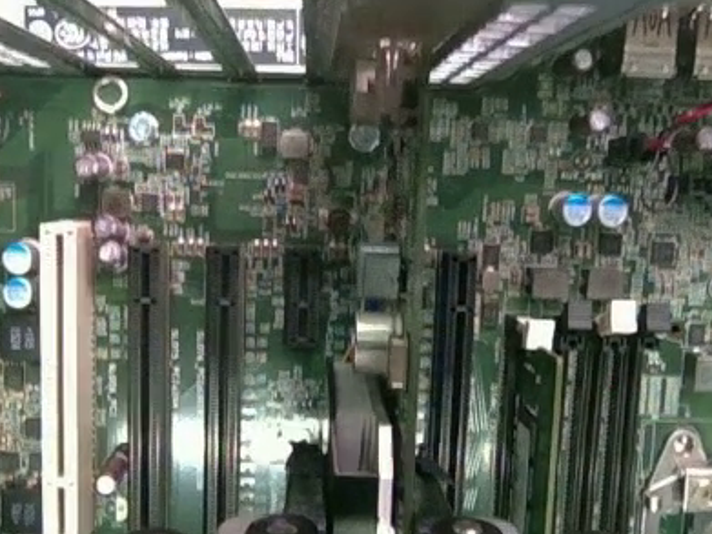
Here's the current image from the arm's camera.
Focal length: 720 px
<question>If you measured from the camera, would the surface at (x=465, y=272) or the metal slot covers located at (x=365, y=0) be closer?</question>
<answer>metal slot covers located at (x=365, y=0)</answer>
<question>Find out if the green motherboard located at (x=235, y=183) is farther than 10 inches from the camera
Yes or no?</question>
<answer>no</answer>
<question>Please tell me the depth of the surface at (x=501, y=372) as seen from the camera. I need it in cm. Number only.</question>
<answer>19.9</answer>
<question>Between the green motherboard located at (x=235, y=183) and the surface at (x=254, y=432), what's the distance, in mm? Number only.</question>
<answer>68</answer>
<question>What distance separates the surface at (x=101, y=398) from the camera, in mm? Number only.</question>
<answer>192</answer>
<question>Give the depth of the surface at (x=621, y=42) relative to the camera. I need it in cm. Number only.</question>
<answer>17.7</answer>
